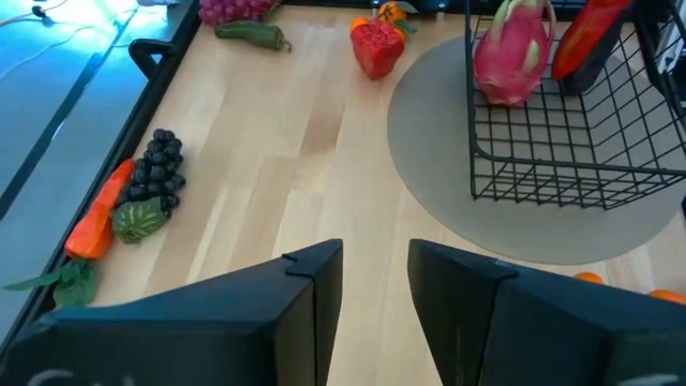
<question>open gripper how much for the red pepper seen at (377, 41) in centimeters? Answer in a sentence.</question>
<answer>That'd be about 6.7 centimetres.</answer>
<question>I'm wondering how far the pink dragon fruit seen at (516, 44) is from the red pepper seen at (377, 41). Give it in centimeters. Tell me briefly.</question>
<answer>Estimated: 17.4 centimetres.</answer>
